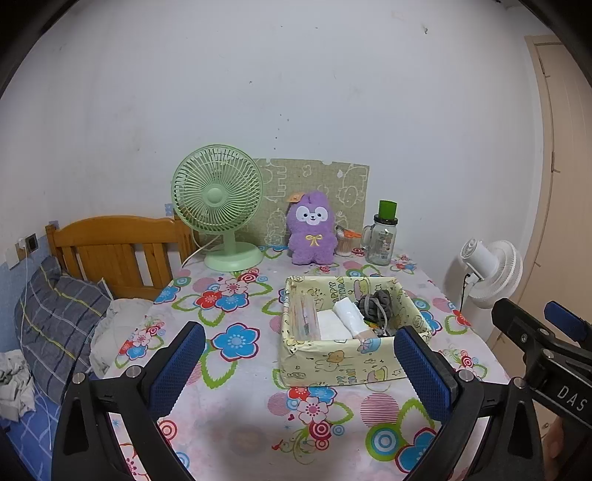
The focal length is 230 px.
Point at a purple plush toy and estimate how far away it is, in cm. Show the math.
Location: (311, 219)
Edges: (290, 229), (334, 227)
Size in the image = √((334 - 290)² + (229 - 227)²) = 44 px
Actual size ≈ 12.5 cm
Depth = focal length × actual size / size in the image = 230 × 12.5 / 44 = 65.3 cm
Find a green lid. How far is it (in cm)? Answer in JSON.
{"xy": [387, 207], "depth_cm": 58.6}
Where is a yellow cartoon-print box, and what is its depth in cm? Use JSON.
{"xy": [352, 361], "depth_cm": 25.2}
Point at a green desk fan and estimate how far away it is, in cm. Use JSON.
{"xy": [217, 186], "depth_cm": 44.9}
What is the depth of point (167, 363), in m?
0.068
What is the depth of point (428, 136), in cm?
61.5
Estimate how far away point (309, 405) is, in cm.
25.8
